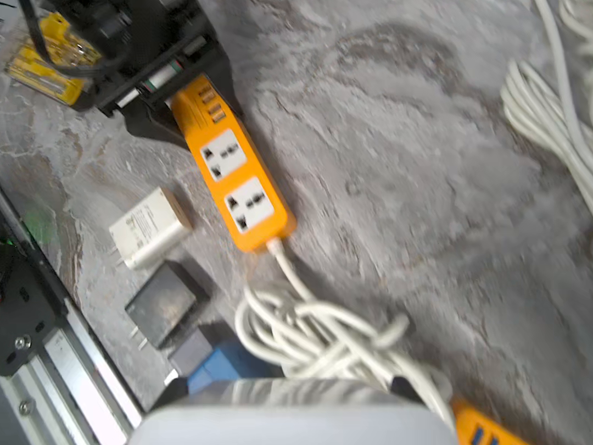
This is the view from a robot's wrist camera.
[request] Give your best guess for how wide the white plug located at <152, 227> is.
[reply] 0.063 meters
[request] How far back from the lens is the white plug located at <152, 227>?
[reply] 0.322 meters
